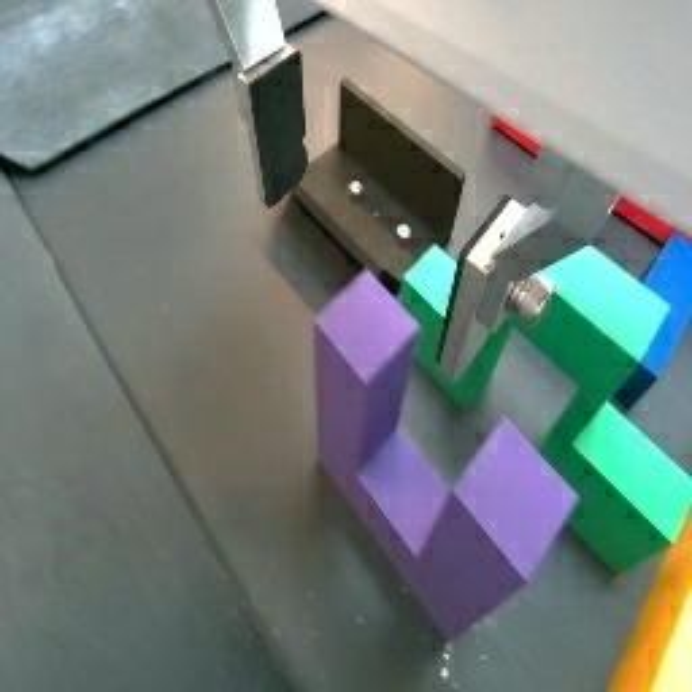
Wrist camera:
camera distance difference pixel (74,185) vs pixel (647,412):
8.5 cm
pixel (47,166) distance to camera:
36.0 cm
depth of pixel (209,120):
39.0 cm
